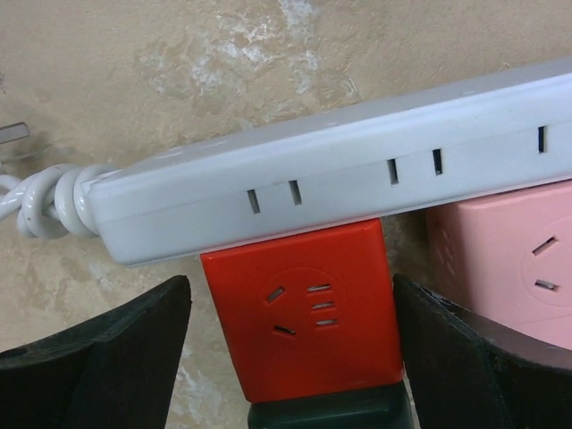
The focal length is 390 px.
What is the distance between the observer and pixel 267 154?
113 millimetres

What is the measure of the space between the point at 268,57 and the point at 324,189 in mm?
112

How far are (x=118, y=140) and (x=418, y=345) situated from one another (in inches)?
6.99

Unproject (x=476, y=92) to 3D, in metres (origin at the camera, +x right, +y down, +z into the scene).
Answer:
(0.053, -0.034, 0.106)

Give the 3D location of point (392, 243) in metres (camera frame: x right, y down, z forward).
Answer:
(0.052, 0.014, 0.186)

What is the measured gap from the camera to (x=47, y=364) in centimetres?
6.4

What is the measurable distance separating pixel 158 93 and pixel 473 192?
0.537 ft

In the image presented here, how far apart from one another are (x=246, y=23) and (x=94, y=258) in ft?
0.482

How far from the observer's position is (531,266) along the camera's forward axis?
11.7 centimetres

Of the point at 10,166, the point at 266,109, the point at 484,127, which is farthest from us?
the point at 10,166

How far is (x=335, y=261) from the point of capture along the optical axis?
4.74 inches

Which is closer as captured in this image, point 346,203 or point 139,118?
point 346,203

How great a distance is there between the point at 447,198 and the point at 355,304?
0.142 ft

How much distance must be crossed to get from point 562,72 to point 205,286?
170mm

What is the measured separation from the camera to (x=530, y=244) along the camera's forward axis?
0.115m

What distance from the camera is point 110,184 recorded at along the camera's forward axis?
0.397 ft

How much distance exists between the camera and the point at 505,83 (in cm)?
10.8

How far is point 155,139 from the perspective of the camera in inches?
8.08

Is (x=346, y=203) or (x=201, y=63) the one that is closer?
(x=346, y=203)

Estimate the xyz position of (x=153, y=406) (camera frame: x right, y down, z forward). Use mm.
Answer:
(-37, 53, 107)

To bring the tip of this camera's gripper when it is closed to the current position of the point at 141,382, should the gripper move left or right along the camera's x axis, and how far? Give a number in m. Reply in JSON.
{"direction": "left", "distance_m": 0.039}

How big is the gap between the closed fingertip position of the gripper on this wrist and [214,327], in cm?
7.1

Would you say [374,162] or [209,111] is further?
[209,111]

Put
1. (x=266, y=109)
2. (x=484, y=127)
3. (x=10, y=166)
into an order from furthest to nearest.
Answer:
(x=10, y=166), (x=266, y=109), (x=484, y=127)

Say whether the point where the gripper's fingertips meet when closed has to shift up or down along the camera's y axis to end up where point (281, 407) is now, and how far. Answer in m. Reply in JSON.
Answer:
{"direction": "down", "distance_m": 0.039}

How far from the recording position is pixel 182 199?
119mm

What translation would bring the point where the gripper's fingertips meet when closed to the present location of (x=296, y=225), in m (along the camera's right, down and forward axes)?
(0.001, -0.025, -0.029)
